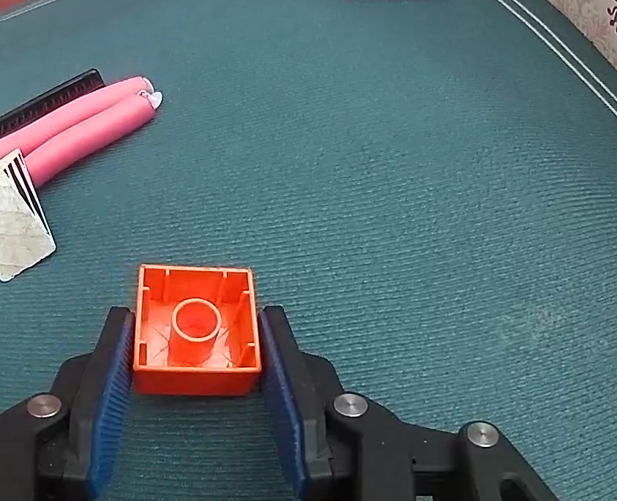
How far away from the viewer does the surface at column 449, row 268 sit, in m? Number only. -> 0.143
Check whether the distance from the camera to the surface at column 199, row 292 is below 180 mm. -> Yes
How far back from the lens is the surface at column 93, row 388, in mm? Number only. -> 79
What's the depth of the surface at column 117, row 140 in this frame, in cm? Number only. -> 19.9
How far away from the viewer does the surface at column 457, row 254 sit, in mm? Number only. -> 146
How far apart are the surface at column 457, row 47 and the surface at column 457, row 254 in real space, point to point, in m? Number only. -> 0.138
